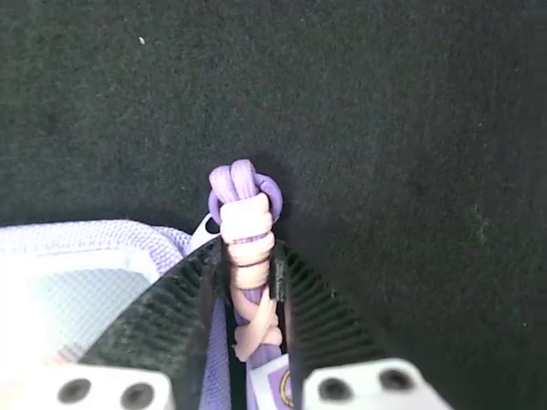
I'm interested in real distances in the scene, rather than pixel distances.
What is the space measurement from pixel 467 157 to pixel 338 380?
0.11 m

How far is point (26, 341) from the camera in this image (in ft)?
0.45

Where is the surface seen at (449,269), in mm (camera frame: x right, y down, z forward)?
(70, 27, 151)

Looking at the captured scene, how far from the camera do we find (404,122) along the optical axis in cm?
15.0

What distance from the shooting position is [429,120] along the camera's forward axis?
0.15 m

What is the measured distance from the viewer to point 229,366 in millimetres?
130

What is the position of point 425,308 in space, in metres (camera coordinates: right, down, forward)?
(0.060, 0.042, 0.151)

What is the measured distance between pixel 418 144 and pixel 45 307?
0.15m

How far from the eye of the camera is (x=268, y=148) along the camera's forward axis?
0.484 ft

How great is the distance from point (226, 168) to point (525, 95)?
0.390 feet

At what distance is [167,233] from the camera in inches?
5.65

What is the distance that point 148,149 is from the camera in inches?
5.71

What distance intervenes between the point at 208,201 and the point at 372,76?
7.8 cm

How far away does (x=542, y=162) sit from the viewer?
0.15 meters

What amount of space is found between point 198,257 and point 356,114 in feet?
0.26

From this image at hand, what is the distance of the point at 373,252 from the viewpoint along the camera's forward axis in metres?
0.15

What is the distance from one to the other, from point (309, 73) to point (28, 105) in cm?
10.4

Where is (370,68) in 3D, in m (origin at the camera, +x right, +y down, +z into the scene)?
(0.039, -0.050, 0.149)
